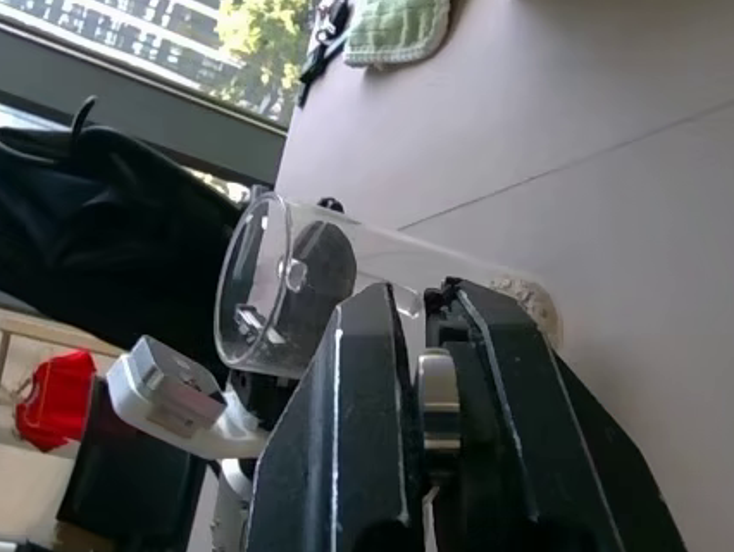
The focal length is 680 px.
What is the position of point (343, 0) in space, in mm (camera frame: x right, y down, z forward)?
(-25, -294, 719)

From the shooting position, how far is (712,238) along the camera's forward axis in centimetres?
25.1

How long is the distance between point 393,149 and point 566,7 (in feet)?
0.629

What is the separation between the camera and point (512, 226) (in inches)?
14.33

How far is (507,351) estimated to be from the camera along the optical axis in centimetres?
7.4

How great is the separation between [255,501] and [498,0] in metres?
0.432

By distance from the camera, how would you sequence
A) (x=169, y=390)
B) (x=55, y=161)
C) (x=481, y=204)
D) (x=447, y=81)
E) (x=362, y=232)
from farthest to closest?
(x=55, y=161)
(x=447, y=81)
(x=481, y=204)
(x=169, y=390)
(x=362, y=232)

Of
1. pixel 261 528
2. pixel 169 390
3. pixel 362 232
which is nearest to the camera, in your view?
pixel 261 528

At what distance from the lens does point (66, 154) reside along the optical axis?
93.6cm

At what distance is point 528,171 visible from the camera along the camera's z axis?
364mm

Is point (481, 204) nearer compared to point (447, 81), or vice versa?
point (481, 204)

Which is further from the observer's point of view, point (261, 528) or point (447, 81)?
point (447, 81)

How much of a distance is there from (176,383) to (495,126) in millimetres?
233

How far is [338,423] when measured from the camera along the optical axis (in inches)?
2.60

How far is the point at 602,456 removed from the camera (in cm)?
6.4

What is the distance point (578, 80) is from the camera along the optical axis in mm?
346

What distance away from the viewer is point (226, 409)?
1.104 ft

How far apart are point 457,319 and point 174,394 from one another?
253mm

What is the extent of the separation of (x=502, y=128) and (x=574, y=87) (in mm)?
58

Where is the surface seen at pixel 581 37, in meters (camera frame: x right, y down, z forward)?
(0.111, -0.124, 0.351)

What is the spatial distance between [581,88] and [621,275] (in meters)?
0.108

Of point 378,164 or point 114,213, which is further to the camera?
point 114,213

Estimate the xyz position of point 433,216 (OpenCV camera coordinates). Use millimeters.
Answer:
(43, -38, 445)
